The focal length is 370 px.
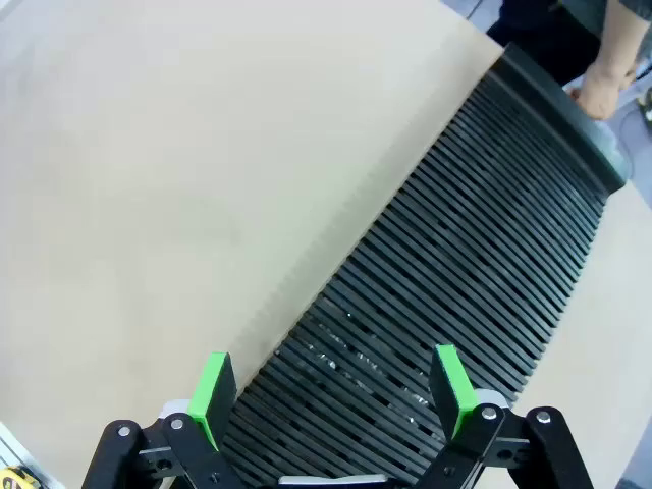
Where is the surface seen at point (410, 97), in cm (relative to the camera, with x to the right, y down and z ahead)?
(7.1, -12.6, 27.2)

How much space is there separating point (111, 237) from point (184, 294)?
3.16 inches

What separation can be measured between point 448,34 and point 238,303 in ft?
0.963

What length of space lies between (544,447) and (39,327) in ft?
1.142

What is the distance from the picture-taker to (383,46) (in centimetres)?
28.2

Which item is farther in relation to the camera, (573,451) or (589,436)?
(589,436)

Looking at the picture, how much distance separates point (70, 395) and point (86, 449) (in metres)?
0.047

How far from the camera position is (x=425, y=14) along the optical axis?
0.289 meters

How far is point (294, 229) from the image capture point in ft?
0.841

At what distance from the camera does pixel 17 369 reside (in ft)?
0.802

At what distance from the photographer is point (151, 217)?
0.262 m

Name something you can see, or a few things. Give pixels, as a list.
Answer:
- black rack [459, 255]

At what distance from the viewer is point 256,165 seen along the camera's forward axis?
26.6 cm

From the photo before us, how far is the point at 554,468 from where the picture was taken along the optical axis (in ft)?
0.233

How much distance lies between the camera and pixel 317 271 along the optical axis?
0.251 m

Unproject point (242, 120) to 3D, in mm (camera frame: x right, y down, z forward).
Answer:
(-60, -105, 273)

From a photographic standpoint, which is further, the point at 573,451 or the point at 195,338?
the point at 195,338
